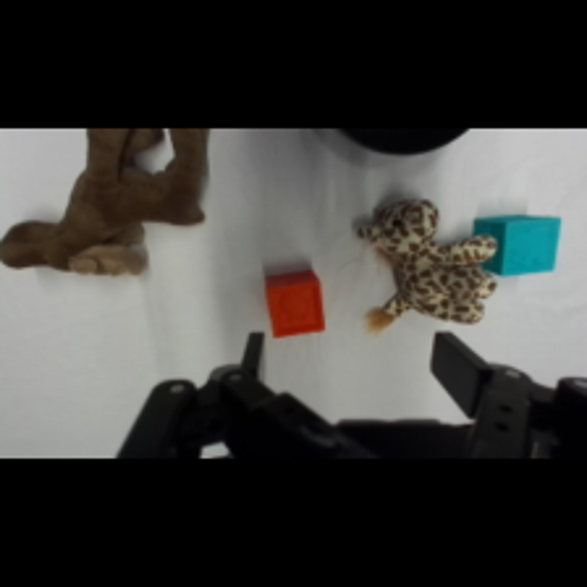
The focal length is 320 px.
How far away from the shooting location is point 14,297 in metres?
0.358

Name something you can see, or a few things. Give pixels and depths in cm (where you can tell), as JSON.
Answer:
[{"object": "leopard-spotted plush toy", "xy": [425, 268], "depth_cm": 31.8}, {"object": "small red-orange cube", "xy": [294, 302], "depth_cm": 32.6}, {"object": "round matte black bowl", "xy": [394, 137]}, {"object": "brown plush toy", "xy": [119, 203], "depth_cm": 28.4}, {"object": "cyan cube", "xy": [520, 245], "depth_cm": 32.2}]

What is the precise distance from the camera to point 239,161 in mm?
334

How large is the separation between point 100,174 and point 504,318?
1.543ft

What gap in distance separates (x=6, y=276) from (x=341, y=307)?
38.0 cm

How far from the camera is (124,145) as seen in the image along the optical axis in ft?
0.913

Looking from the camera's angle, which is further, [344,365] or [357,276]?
[344,365]

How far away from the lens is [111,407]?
15.96 inches

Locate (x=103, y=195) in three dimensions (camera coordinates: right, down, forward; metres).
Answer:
(-0.166, -0.089, 0.275)

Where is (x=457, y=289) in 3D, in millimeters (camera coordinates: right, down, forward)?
(165, -8, 321)

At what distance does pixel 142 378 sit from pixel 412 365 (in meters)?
0.345

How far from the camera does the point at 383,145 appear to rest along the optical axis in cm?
29.1

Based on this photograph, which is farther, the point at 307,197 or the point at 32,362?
the point at 32,362

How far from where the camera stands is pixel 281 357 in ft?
1.312

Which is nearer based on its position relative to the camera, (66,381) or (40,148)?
(40,148)

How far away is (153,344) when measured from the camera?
38.5 centimetres

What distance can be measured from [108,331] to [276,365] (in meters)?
0.205

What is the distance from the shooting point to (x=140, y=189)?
0.947 feet
